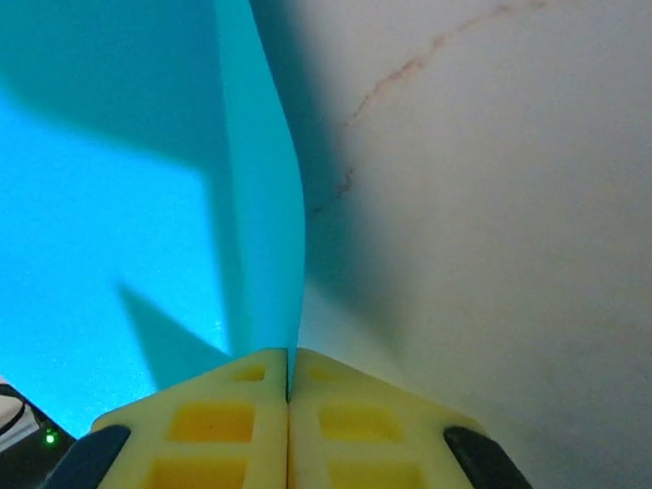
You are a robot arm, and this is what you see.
**Question:** Which way should the end effector shift to line up with the teal paper at (90, 200), left or right?
**Answer:** left

**Question:** In the wrist-mounted camera's picture, how far above or below the tool's aim does the teal paper at (90, 200) appear?
**Answer:** up 0.8 in

**Question:** Is the teal paper at (90, 200) still farther away than 0.5 in along the line the tool tip is pointing?
**Answer:** yes

